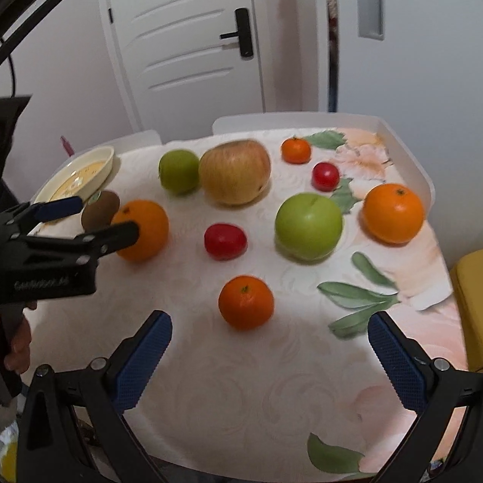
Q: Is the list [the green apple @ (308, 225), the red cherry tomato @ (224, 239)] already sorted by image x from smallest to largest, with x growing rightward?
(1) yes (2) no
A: 2
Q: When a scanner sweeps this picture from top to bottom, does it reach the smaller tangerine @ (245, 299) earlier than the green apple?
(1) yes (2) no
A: 2
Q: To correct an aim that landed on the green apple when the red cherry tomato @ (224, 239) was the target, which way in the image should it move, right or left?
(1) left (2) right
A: 1
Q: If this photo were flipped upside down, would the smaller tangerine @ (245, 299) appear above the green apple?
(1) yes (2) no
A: 1
